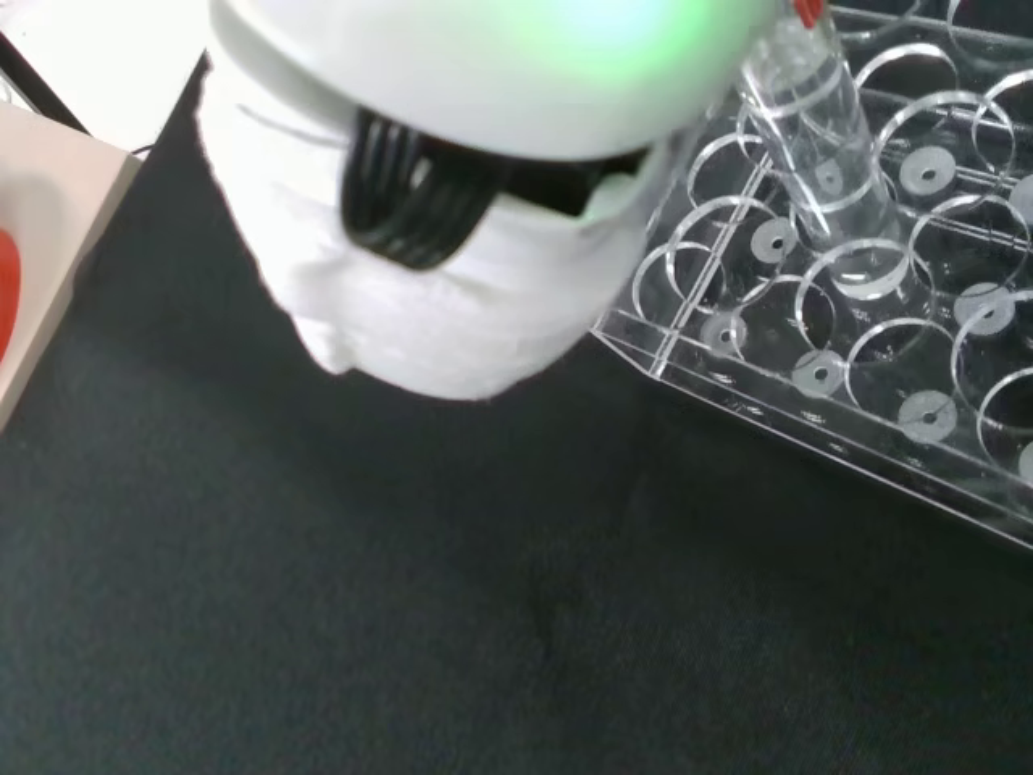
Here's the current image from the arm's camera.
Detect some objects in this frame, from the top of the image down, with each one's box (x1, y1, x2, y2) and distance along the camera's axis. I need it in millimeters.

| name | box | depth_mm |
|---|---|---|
| clear acrylic tube rack | [596, 0, 1033, 547] | 219 |
| beige box | [0, 103, 140, 429] | 397 |

